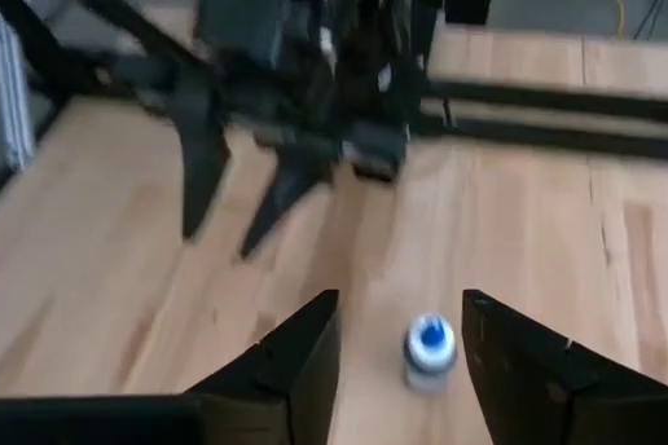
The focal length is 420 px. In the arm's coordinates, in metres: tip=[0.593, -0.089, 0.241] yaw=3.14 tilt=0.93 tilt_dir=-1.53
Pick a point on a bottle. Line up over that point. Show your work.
Bottle: pixel (427, 352)
Spot straight below the gripper: (396, 433)
Error right in the image: about 0.018 m
Error up in the image: about 0.031 m
Image right, in the arm's axes = (cos(yaw), sin(yaw)) = (cos(3.14), sin(3.14)) = (-1.000, 0.002)
Image up, in the arm's axes = (-sin(yaw), cos(yaw)) = (-0.002, -1.000)
Move = error right * image right + error up * image up = 0.018 * (-1.000, 0.002) + 0.031 * (-0.002, -1.000) = (-0.018, -0.031) m
Goal = tip + move = (0.593, -0.089) + (-0.018, -0.031) = (0.575, -0.120) m
Distance to move = sqrt((-0.018)^2 + (-0.031)^2) = 0.036 m
Lined up before moving (within 0.02 m)? 0.036 >= 0.02, so no
